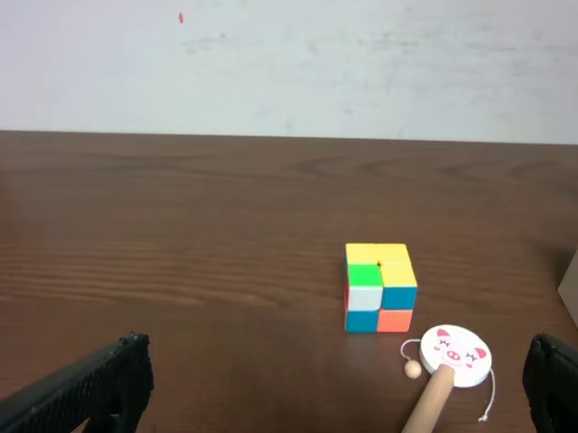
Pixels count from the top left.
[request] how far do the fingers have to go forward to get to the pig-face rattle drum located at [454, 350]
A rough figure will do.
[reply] 14 cm.
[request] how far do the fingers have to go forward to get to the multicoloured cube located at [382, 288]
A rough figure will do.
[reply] 16 cm.
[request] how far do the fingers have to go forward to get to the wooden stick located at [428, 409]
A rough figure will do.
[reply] 9 cm.
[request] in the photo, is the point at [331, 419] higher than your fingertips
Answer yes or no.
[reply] No.
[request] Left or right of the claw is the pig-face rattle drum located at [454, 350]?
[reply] Right.
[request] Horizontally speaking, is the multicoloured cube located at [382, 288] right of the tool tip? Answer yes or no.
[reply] Yes.
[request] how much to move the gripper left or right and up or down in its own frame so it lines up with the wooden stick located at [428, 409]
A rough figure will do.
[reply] 6 cm right, then 14 cm down.
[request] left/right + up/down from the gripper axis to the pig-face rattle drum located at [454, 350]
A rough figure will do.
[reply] 9 cm right, then 14 cm down.
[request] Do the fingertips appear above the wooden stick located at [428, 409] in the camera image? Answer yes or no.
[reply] Yes.
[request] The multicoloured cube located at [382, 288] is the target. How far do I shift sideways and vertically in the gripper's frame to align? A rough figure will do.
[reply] 3 cm right, then 10 cm down.
